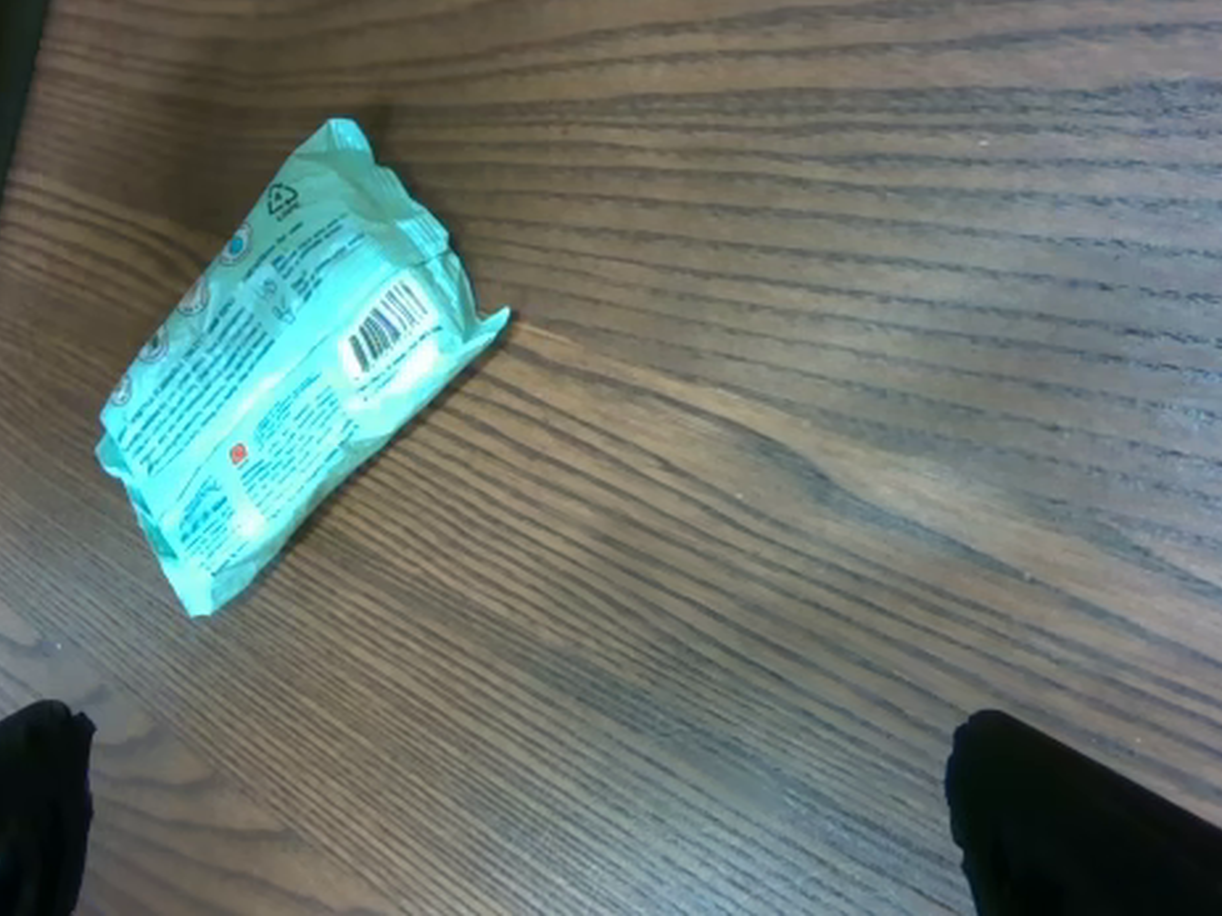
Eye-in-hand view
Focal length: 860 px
> how wide the green packet seen at (323, 331) is, in millimeters? No need to be exact. Digits only.
68
> dist the barcode label seen at (399, 318) to the green packet seen at (323, 331), in millimeters? No need to be exact. Digits only.
24
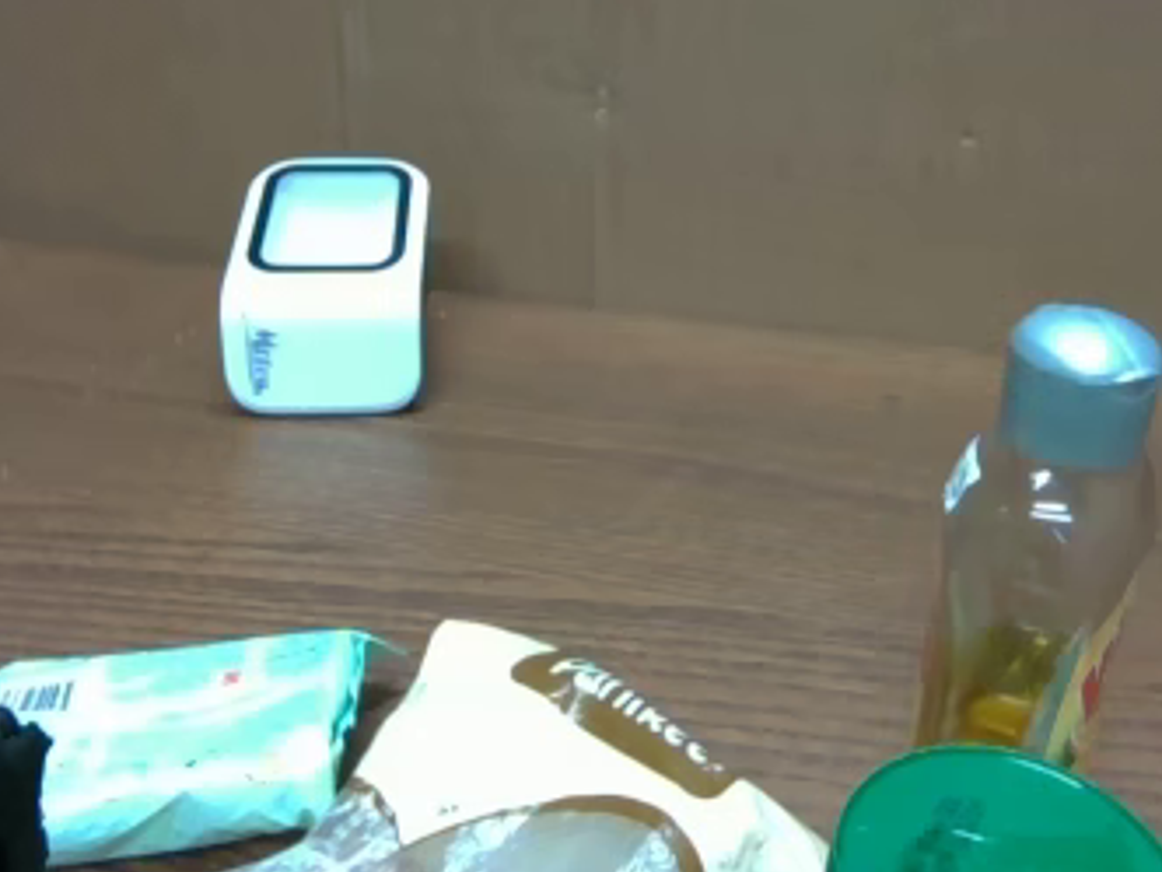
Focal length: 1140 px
> how wide the white barcode scanner seen at (327, 250) is, in millimeters? No need to be exact. Digits only.
89
> dist the white barcode scanner seen at (327, 250) to the teal packet seen at (197, 730), in millimeters? No need to be exact. Digits only.
264
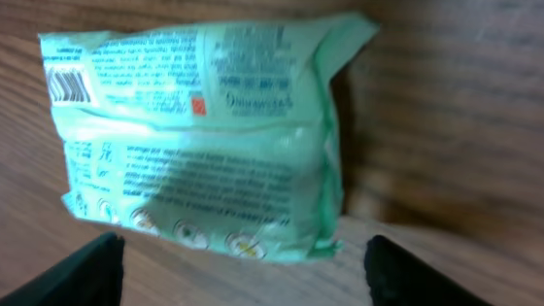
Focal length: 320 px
> dist the green packet seen at (193, 108) to the small barcode seen at (66, 82), in millimeters? No need to be exact. Digits only.
53
